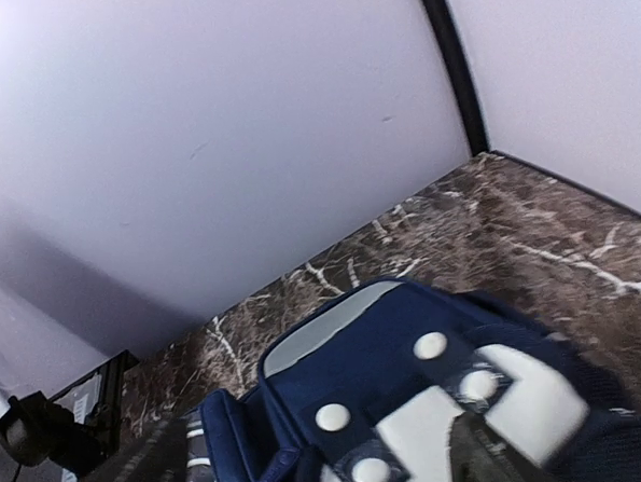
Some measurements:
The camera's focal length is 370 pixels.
[INFO] pixel (325,292) depth value: 18.6 inches
[INFO] pixel (123,264) → pixel (325,292) length: 12.1 inches
[INFO] camera depth of pixel (391,160): 22.9 inches
[INFO] d(pixel (471,173), pixel (198,82)): 16.5 inches
